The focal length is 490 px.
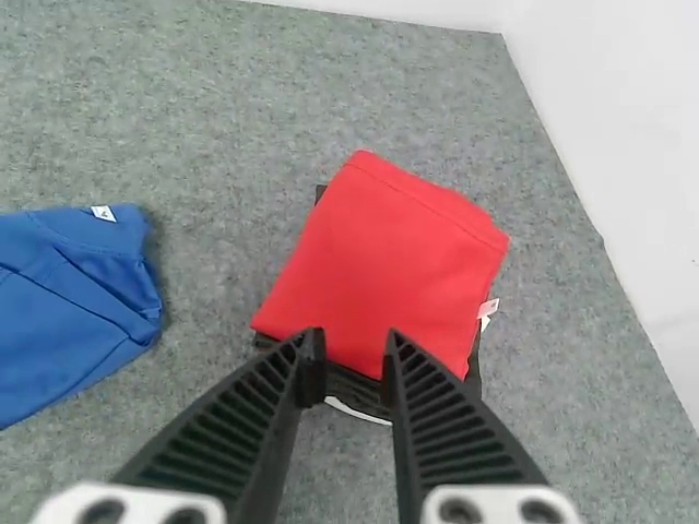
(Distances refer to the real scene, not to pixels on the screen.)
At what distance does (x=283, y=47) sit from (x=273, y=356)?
1.433 feet

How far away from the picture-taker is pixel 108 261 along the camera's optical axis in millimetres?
328

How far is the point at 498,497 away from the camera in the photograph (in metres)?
0.073

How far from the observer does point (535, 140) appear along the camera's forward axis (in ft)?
1.780

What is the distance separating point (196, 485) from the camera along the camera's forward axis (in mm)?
80

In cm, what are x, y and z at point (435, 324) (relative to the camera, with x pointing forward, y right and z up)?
(33.4, 6.0, -4.5)

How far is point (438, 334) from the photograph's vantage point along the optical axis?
33.1 centimetres

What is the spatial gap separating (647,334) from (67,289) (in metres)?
0.493

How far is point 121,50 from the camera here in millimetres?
425

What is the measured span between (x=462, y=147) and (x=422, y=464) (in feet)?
1.490

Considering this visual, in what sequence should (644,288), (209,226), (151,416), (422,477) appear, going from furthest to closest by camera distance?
(644,288) → (209,226) → (151,416) → (422,477)

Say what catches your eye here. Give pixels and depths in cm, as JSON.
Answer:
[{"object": "dark folded garment", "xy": [356, 384], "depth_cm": 32.7}]

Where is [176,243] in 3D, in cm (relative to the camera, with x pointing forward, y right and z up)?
(36.3, -12.4, 1.0)

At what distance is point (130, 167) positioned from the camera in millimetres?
380

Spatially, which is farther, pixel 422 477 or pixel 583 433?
pixel 583 433

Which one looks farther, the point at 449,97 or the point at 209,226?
the point at 449,97

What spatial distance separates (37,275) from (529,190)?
0.433 meters

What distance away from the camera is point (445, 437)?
0.296 feet
